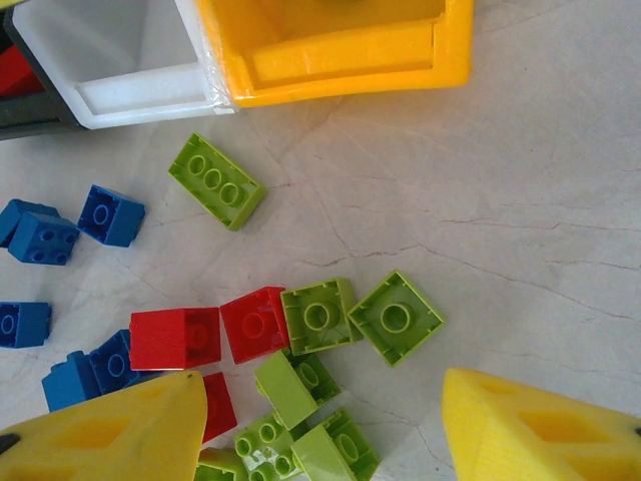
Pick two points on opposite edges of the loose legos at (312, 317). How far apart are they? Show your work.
Real size ≈ 3.3 cm
Edges: (286, 323), (351, 310)
Size in the image = √((351 − 286)² + (323 − 310)²) = 66 px
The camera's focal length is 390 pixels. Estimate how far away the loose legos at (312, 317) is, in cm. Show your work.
Depth = focal length × real size ÷ size in the image = 390 × 3.3 ÷ 66 = 19.5 cm
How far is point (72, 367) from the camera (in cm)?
23.4
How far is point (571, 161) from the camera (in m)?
0.175
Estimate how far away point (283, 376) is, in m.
0.181
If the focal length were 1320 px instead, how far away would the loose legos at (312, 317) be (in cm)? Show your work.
Depth = focal length × real size ÷ size in the image = 1320 × 3.3 ÷ 66 = 66.0 cm
